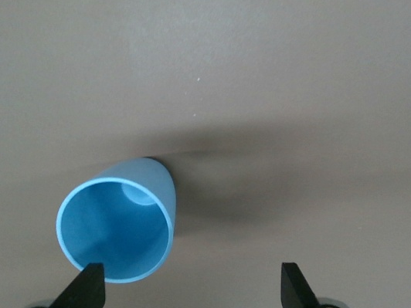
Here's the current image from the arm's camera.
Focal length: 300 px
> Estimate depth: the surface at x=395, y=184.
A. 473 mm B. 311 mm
B.
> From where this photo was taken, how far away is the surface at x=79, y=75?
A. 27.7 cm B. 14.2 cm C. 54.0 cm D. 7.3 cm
A.
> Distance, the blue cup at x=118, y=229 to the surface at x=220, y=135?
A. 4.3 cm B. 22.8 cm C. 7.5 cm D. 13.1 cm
D.
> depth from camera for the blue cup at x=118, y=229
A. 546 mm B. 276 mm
B.
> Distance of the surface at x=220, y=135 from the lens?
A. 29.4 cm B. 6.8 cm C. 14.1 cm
A.
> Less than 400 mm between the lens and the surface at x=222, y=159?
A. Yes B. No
A.
